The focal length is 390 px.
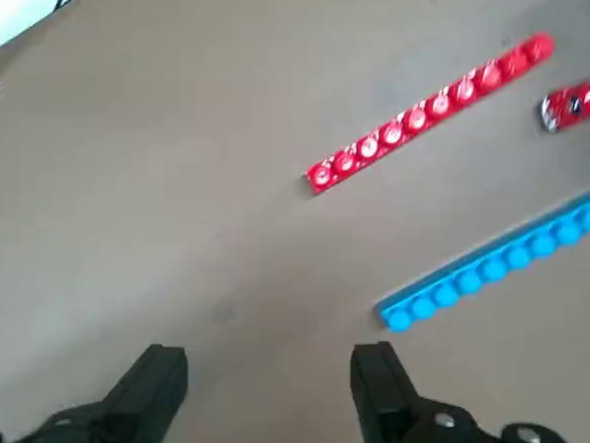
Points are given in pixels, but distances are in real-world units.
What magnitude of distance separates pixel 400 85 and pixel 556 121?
198 mm

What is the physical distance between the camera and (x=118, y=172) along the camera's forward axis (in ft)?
1.709

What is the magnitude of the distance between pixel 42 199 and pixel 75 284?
0.124 m

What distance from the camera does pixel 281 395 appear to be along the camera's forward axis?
1.757 ft

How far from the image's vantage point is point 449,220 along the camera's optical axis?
0.503 meters

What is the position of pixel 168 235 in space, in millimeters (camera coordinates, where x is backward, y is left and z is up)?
(-524, 171, -19)

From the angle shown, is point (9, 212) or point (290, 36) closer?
point (290, 36)

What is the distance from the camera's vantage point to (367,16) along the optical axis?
487 millimetres

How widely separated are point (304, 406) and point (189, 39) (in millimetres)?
516

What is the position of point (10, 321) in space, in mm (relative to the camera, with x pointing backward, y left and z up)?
(-548, 408, -143)

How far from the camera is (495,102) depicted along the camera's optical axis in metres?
0.488

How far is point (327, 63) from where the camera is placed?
0.495 metres

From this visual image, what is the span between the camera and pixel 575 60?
47.8 cm

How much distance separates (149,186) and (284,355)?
0.294 metres

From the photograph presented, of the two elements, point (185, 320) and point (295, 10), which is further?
point (185, 320)

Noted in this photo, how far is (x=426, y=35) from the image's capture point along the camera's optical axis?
19.11 inches

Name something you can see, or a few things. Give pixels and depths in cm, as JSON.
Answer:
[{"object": "blue block bar", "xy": [493, 272], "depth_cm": 46.7}, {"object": "red block bar", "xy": [428, 110], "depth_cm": 45.3}, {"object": "toy car", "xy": [578, 100], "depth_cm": 46.1}]
